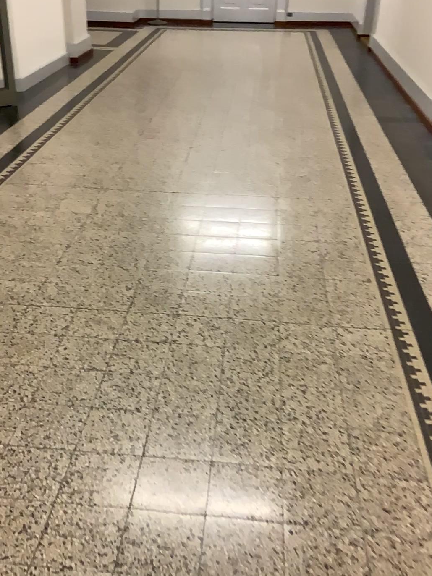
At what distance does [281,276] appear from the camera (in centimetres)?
296

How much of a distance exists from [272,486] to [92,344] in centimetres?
91

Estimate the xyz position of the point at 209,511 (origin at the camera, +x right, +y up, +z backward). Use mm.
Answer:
(-17, -583, -1746)

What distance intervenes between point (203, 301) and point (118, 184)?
147 cm

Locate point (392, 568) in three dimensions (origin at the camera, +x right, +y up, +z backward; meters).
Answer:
(0.42, -0.67, -1.62)

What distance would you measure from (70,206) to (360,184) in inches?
67.3

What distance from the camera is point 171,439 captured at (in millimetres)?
2001

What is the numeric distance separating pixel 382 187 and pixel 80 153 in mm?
1973

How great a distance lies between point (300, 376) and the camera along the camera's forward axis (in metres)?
2.31

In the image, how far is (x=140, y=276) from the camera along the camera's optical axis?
2922 mm

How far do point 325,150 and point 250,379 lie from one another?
2750 millimetres

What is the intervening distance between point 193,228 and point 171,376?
1262 mm

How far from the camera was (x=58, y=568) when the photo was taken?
1574mm

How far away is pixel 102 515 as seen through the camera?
1724mm

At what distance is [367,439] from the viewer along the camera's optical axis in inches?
79.9

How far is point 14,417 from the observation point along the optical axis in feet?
6.76

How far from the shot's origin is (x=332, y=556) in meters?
1.64

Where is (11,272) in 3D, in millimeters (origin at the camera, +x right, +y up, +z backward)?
(-906, 68, -2930)
